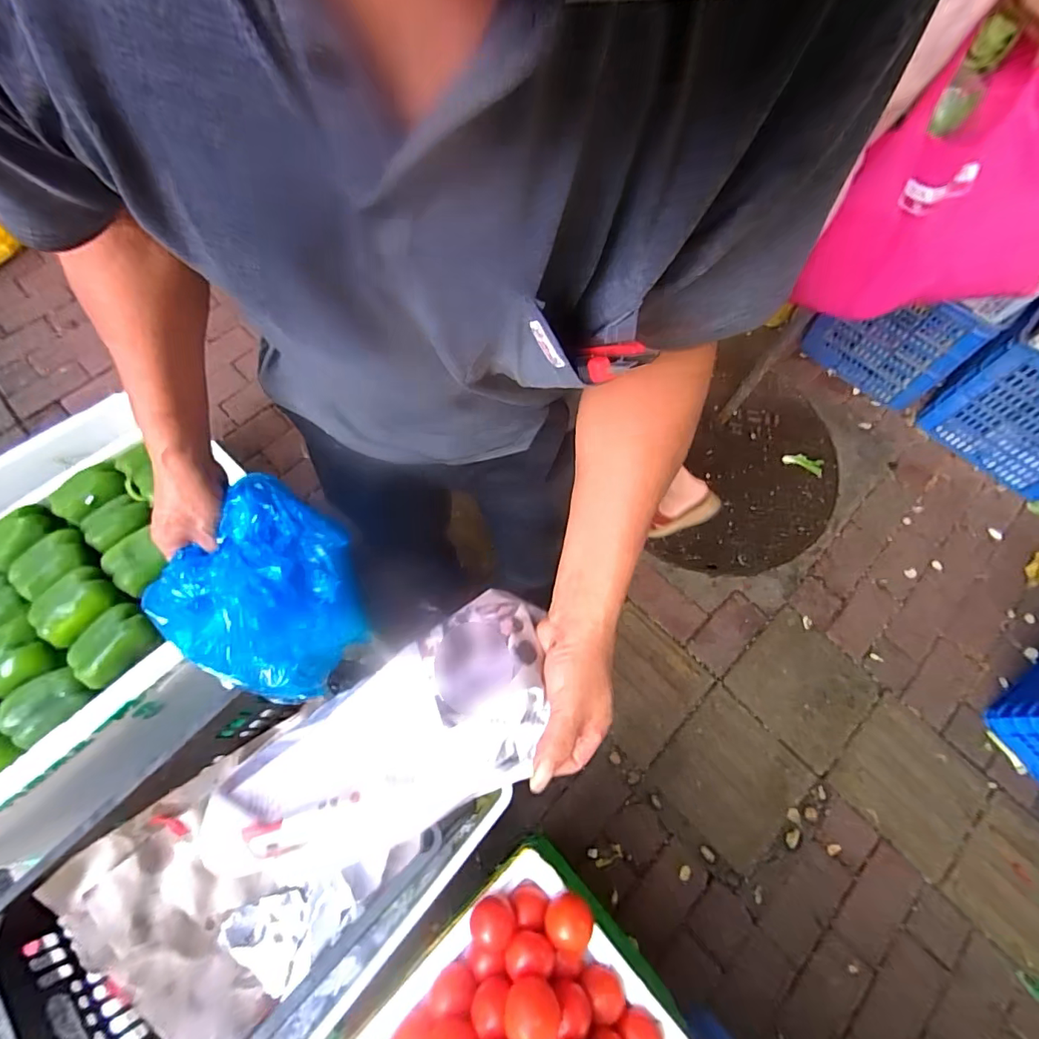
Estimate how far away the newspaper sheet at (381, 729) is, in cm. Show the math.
Edges: (199, 854), (541, 617)
Physical size ≈ 31.9 cm
Size in pixels = √((541 - 199)² + (854 - 617)²) = 416 px
Focal length ≈ 500 px
Depth = focal length × physical size / size in pixels = 500 × 31.9 / 416 = 38.3 cm
